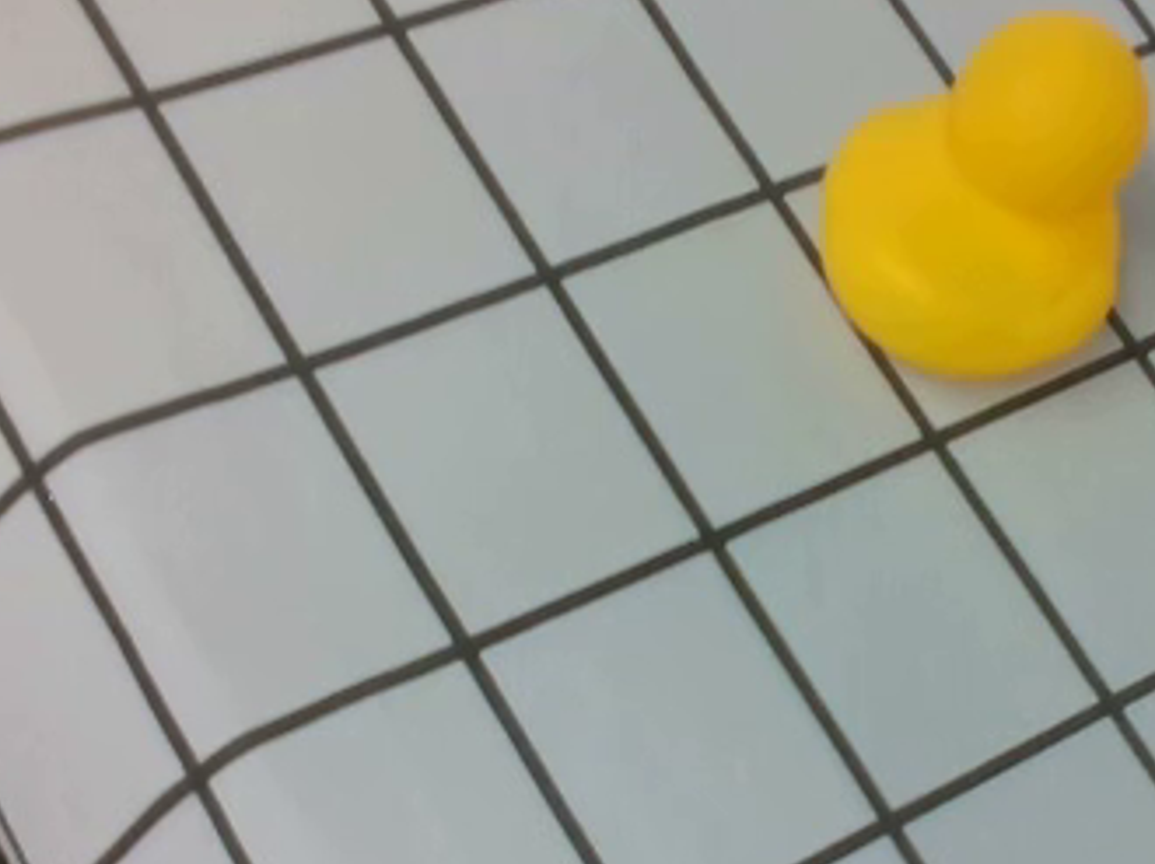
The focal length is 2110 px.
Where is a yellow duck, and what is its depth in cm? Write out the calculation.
Pixel: (971, 222)
Edges: (945, 371), (1013, 21)
Size in the image = √((1013 - 945)² + (371 - 21)²) = 357 px
True size ≈ 5.1 cm
Distance from the camera = focal length × true size / size in the image = 2110 × 5.1 / 357 = 30.1 cm
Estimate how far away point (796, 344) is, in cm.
32.4
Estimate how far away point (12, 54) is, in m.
0.31
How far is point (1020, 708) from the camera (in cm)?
30.8
